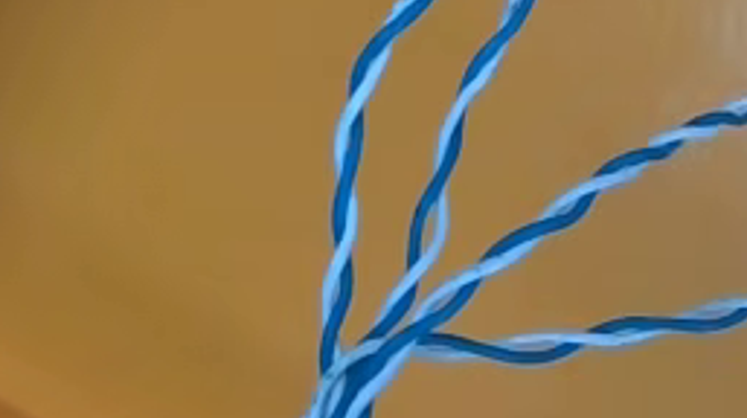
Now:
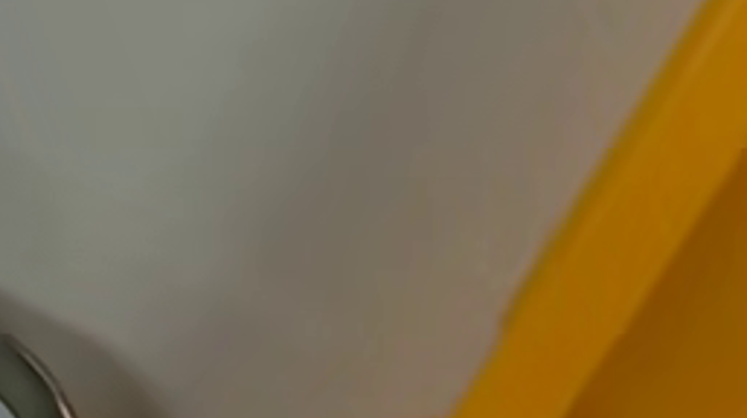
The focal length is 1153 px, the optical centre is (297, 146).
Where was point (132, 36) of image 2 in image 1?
out of view
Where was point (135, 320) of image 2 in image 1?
out of view
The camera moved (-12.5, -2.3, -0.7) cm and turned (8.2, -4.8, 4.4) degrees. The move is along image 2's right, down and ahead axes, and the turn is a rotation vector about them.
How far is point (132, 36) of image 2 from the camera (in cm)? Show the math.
Same point in image 1: out of view, so can't triangulate
Depth ~ 25.7 cm
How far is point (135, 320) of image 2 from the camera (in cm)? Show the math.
Same point in image 1: out of view, so can't triangulate
Depth ~ 26.8 cm
